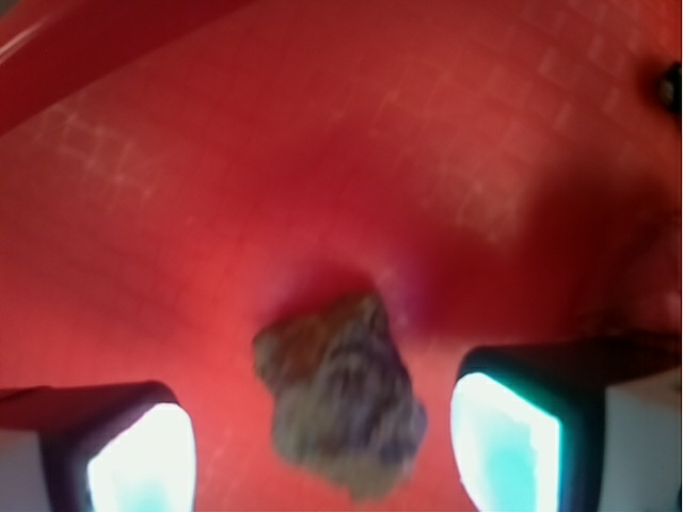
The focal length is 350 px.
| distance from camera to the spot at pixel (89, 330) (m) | 0.085 |
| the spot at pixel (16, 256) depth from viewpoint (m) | 0.082 |
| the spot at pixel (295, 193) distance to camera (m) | 0.074 |
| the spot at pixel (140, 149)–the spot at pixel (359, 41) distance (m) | 0.051 |
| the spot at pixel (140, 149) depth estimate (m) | 0.075 |
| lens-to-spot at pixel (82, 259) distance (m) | 0.081 |
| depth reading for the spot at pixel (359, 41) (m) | 0.067 |
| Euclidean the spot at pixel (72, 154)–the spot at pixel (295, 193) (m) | 0.052 |
